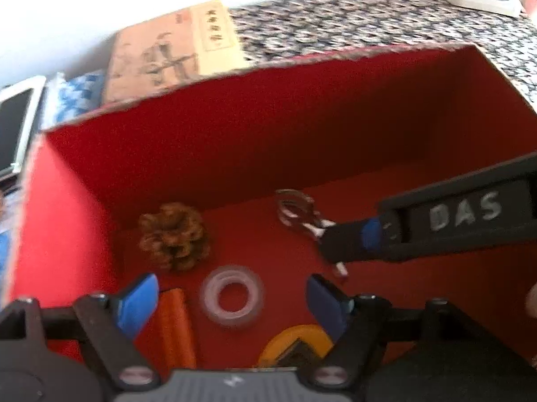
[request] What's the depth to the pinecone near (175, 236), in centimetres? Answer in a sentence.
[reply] The range from the camera to the pinecone near (175, 236) is 21.6 centimetres.
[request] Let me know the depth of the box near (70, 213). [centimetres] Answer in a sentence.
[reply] Relative to the camera, the box near (70, 213) sits at a depth of 19.3 centimetres.
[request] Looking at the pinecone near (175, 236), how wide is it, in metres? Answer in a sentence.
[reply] A grasp on the pinecone near (175, 236) requires a jaw opening of about 0.047 metres.
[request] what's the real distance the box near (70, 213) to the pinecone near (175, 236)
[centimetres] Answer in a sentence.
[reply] The direct distance between the box near (70, 213) and the pinecone near (175, 236) works out to 7.1 centimetres.
